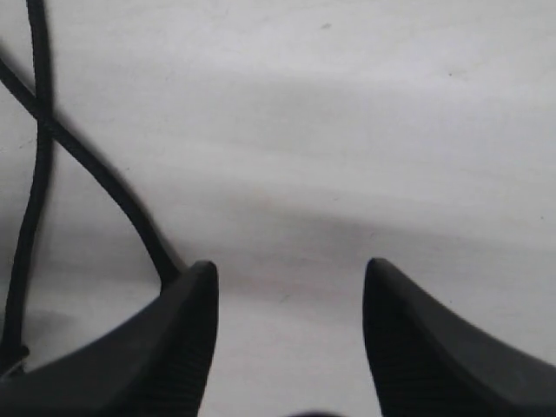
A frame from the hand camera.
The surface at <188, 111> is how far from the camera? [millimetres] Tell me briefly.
The camera is 200 mm from the surface at <188, 111>.

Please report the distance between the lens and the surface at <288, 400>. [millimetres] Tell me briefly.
Roughly 230 mm.

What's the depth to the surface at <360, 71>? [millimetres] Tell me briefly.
The depth is 196 mm.

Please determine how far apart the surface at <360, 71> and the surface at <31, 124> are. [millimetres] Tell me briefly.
About 155 mm.

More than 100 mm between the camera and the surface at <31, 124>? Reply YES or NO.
YES.

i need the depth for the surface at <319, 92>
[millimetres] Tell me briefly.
Depth: 198 mm.

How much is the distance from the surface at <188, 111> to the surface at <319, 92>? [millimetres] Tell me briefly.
Close to 62 mm.

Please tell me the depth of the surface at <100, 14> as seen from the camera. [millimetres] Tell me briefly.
192 mm.

